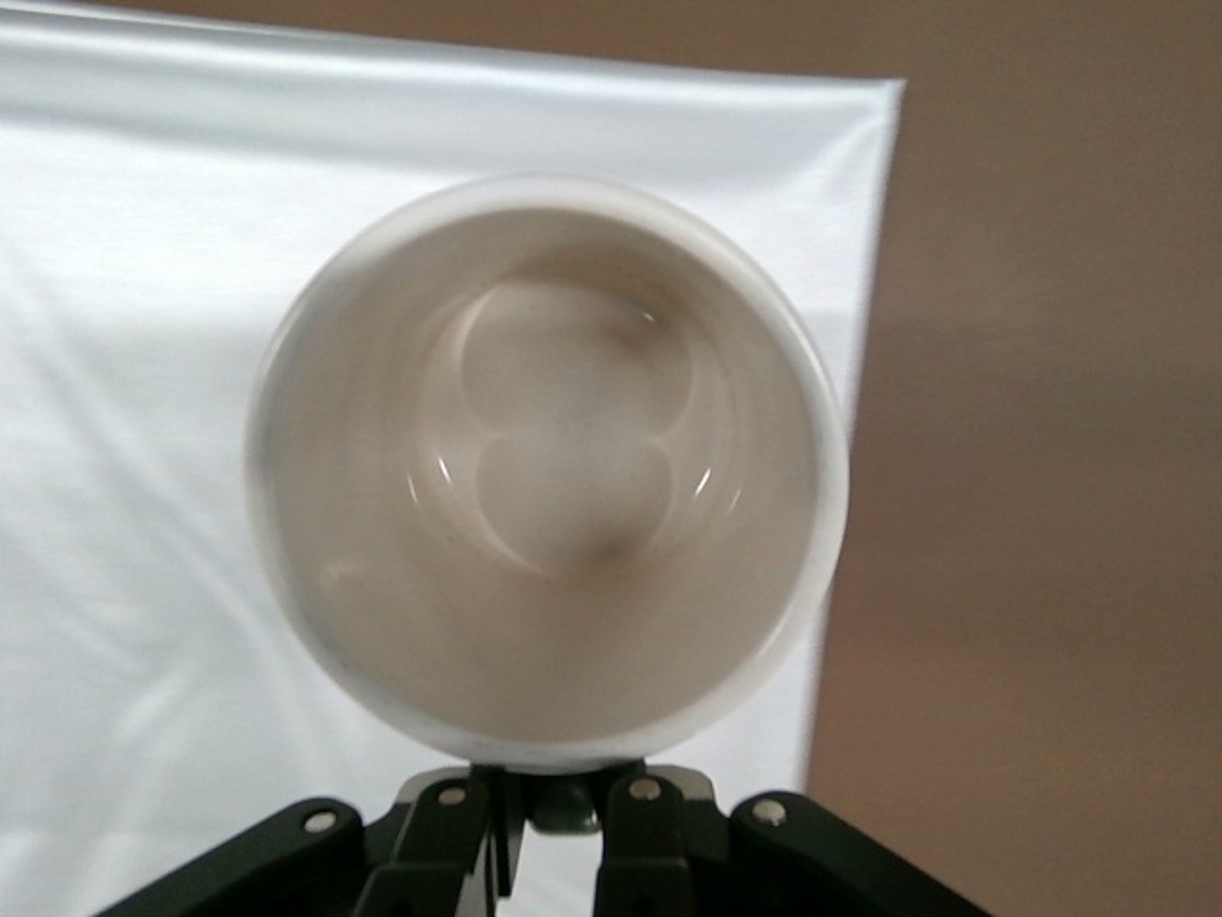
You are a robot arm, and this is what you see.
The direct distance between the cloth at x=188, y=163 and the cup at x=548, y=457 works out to 20 centimeters.
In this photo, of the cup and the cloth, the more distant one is the cloth.
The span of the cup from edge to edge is 12 centimeters.
